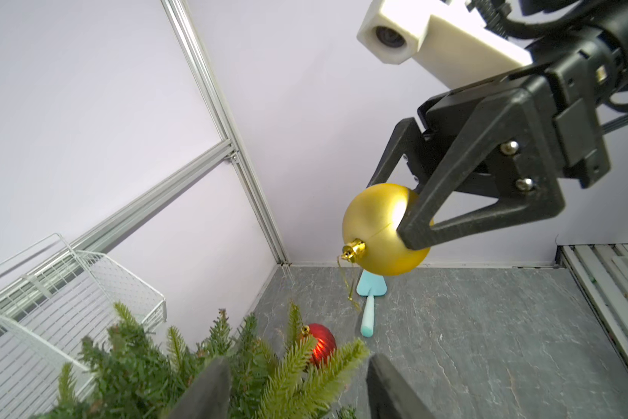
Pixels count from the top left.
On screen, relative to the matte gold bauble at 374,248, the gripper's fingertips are lower.
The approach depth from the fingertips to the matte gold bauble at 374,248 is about 5.1 centimetres.
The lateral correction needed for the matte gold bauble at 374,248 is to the right.
